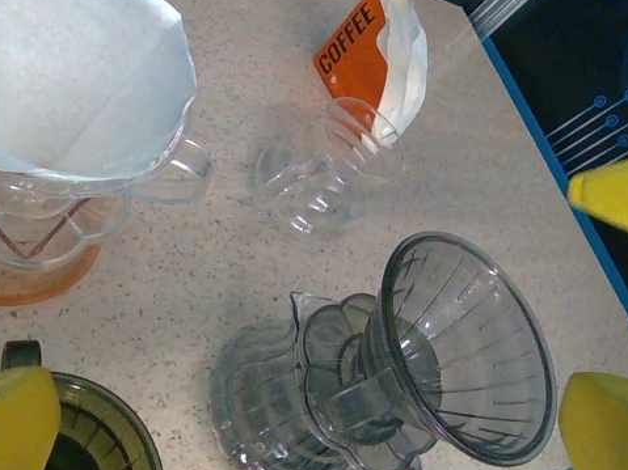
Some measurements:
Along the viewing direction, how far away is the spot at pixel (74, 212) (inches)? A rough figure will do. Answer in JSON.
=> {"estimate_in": 9}
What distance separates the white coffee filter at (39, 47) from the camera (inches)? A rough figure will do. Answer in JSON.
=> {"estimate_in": 8}
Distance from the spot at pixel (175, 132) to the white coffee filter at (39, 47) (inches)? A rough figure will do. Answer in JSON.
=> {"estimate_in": 3}
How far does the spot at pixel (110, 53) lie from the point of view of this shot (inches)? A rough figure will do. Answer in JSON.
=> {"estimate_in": 8}
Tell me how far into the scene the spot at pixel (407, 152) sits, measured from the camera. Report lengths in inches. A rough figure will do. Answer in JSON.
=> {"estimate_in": 23}
